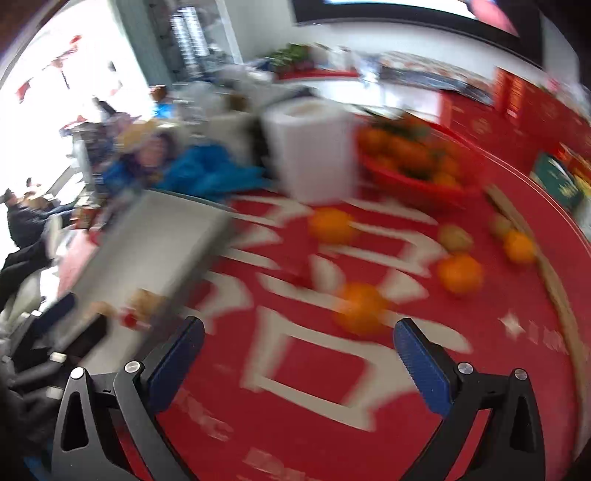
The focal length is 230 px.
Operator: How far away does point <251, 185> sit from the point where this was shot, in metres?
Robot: 0.272
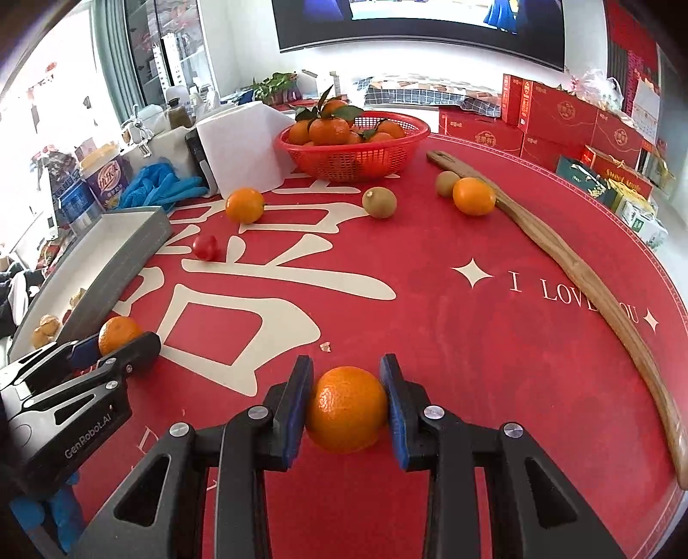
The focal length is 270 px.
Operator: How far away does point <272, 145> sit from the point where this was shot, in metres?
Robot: 0.243
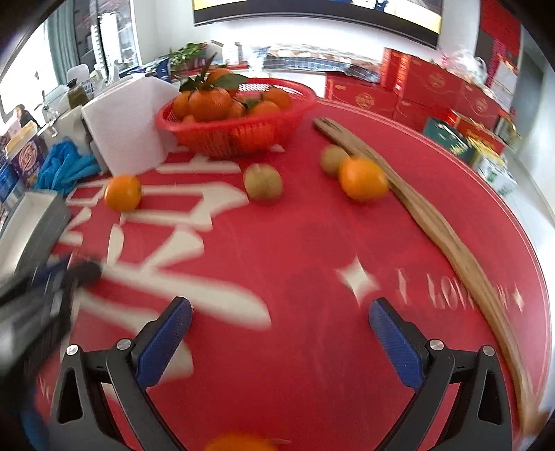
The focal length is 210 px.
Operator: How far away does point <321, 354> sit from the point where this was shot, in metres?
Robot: 0.098
